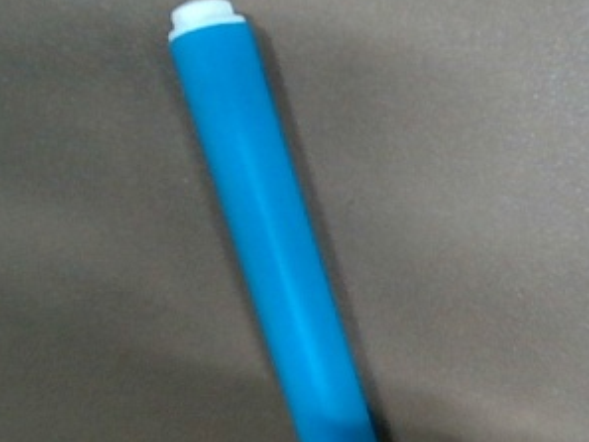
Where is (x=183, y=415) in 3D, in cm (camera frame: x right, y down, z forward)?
(-2.3, 4.2, 16.9)

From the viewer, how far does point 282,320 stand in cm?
14.8

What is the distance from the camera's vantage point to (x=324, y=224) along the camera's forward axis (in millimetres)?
159

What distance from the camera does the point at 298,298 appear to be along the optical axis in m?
0.15

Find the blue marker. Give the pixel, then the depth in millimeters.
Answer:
(278, 298), 147 millimeters

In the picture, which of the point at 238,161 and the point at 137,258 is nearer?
the point at 238,161

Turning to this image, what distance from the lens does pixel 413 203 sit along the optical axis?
0.509 ft

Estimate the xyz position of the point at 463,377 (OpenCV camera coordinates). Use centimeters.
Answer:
(3.5, 3.3, 15.8)

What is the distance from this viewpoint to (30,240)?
0.558ft

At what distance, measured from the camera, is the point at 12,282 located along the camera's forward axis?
17.2 centimetres

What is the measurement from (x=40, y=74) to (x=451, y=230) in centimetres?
8.9

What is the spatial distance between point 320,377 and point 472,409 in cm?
3.5

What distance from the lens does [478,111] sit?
0.493 ft

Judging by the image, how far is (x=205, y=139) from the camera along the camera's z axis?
148 millimetres

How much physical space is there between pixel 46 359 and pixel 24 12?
0.07m

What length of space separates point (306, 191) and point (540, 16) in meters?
0.06
